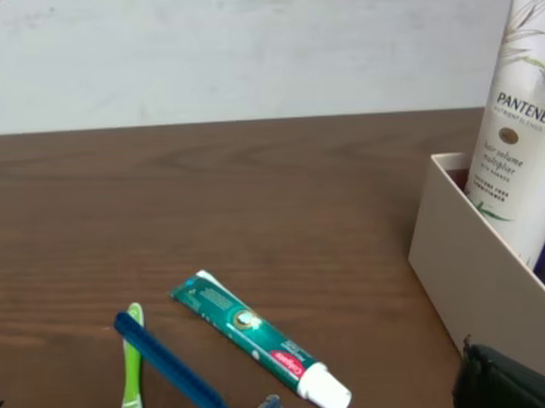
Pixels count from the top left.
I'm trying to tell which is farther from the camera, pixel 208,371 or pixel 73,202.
Pixel 73,202
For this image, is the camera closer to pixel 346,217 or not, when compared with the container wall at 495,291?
No
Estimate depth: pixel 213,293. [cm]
Approximately 32.8 centimeters
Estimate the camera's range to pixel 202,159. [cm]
Approximately 52.7 centimeters
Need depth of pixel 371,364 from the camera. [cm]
Approximately 30.2 centimeters
